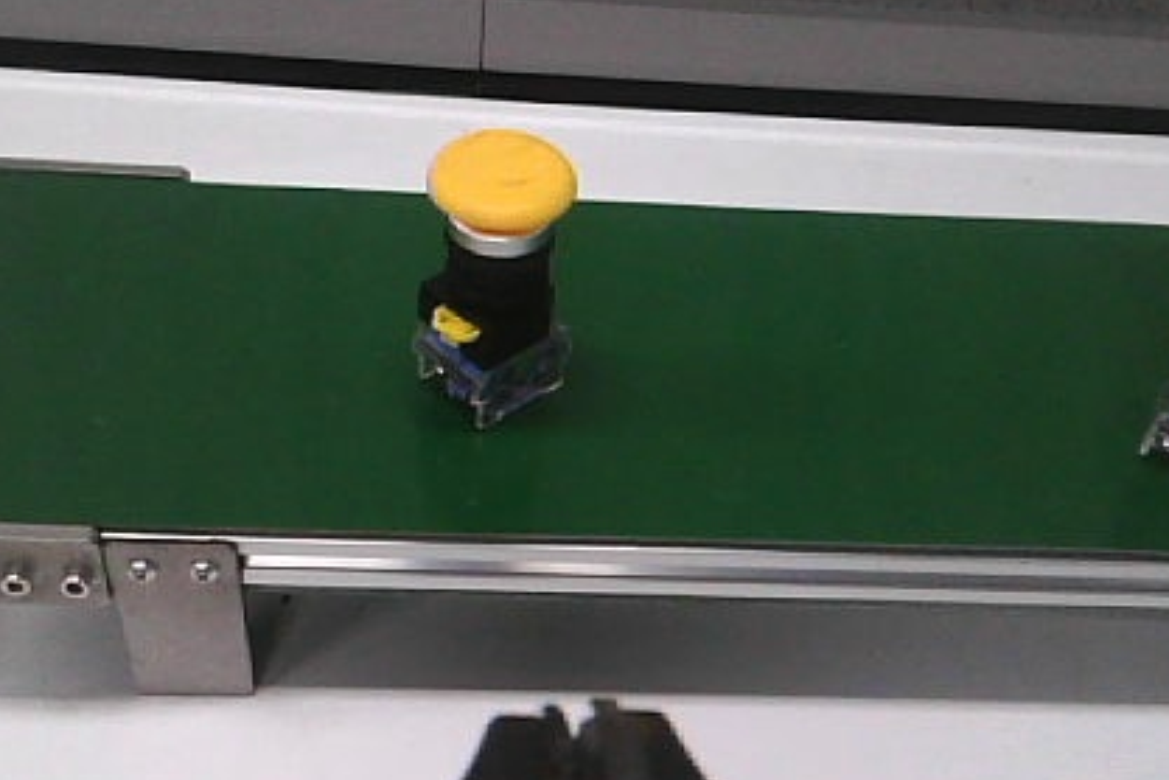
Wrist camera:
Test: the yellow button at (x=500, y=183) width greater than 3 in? no
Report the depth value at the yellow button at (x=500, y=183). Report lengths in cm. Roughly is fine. roughly 34 cm
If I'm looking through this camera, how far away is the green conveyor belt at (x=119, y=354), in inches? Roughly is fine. roughly 16 in
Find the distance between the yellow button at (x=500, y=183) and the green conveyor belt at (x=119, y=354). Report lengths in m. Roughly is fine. roughly 0.13 m
